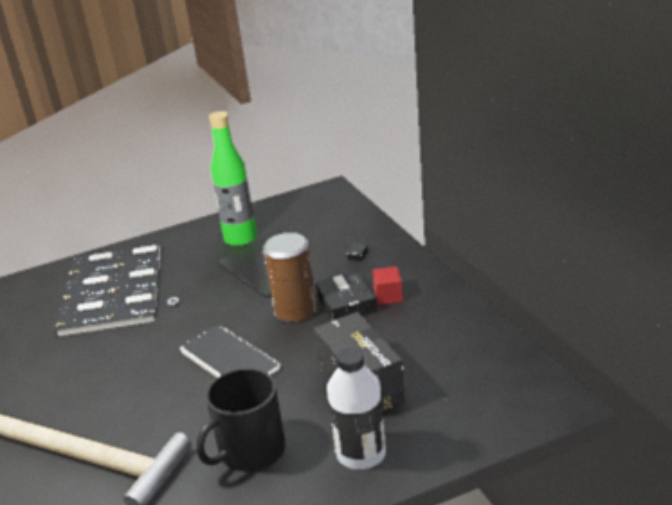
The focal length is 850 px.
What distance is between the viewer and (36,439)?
3.508 feet

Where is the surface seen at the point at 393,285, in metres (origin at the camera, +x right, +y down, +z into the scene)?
(0.086, 0.050, 1.275)

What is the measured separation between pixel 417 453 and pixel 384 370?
0.109 metres

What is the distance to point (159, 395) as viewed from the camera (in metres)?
1.153

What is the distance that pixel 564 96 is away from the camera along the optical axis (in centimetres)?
126.5

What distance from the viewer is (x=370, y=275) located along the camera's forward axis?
1366mm

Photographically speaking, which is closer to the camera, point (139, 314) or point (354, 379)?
point (354, 379)

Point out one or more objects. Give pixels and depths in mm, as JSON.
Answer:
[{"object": "bottle", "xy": [355, 412], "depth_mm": 954}, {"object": "phone", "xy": [227, 352], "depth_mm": 1210}, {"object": "hammer", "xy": [96, 453], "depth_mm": 1031}, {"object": "box", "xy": [345, 296], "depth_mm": 1269}]

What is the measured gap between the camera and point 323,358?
114.0 centimetres

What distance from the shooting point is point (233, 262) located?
1.427 meters

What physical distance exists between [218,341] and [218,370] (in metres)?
0.069

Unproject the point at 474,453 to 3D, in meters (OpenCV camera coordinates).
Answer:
(0.165, 0.239, 1.006)

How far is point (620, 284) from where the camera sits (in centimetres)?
126.9

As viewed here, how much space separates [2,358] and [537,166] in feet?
2.927

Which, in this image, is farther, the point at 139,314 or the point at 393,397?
the point at 139,314

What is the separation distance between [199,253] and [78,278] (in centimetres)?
21.2

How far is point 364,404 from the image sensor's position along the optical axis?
952mm

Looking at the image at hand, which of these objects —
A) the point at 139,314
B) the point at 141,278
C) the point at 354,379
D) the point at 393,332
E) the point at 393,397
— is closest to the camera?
the point at 354,379
